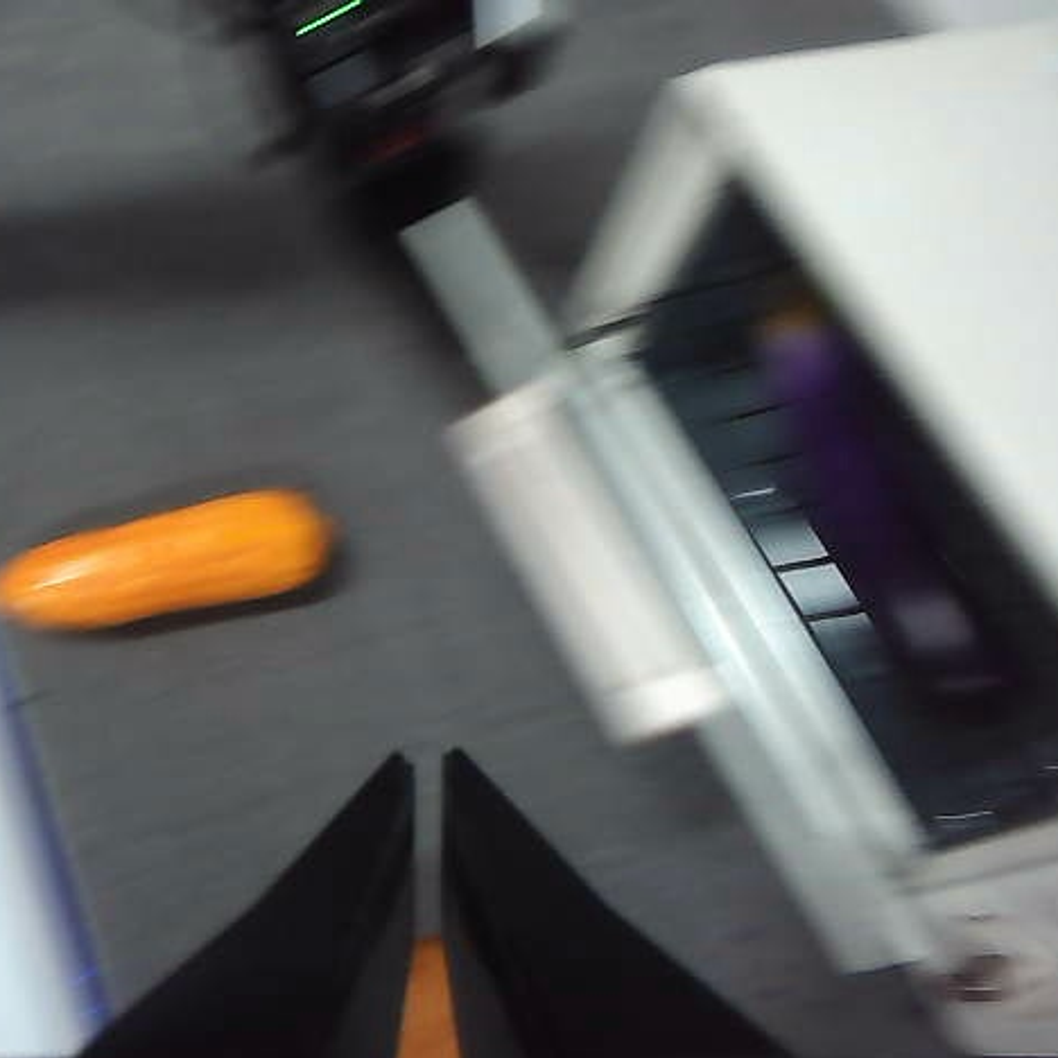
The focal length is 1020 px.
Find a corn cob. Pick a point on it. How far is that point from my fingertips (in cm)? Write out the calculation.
Where the fingertips would meet: at (430, 784), depth ≈ 12.3 cm
Corn cob: at (161, 564), depth ≈ 42.6 cm
Forward = object depth - fingertip depth = 42.6 - 12.3 = 30.3 cm
Right of the fingertips ≈ -11.0 cm
Down from the fingertips ≈ -1.9 cm
Distance = sqrt(forward^2 + right^2 + down^2) = sqrt(30.3^2 + (-11.0)^2 + (-1.9)^2) = 32.3 cm
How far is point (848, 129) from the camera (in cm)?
38.5
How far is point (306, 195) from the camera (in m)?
0.580
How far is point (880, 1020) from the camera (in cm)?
43.6
